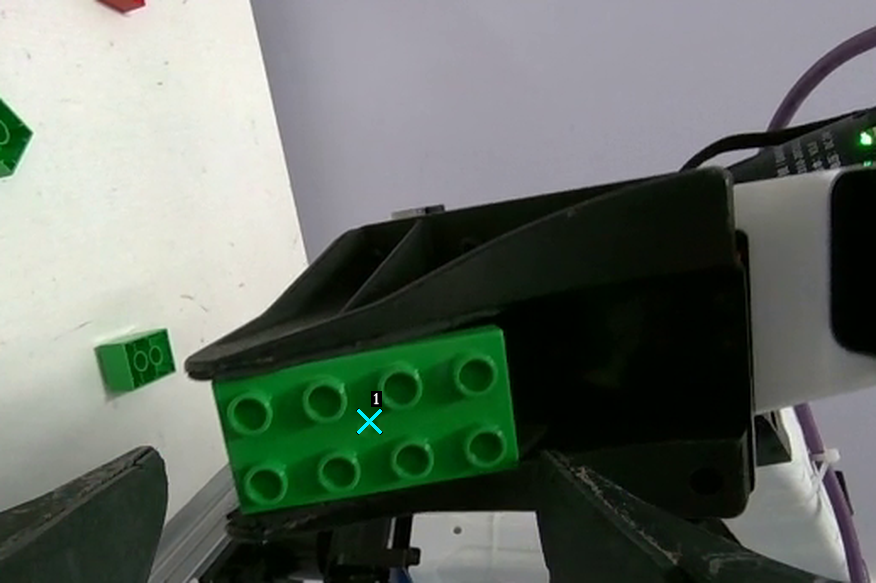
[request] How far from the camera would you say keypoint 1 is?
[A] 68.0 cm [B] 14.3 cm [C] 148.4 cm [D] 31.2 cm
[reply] [B] 14.3 cm
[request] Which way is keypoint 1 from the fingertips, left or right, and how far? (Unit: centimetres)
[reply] 0.5 cm to the right
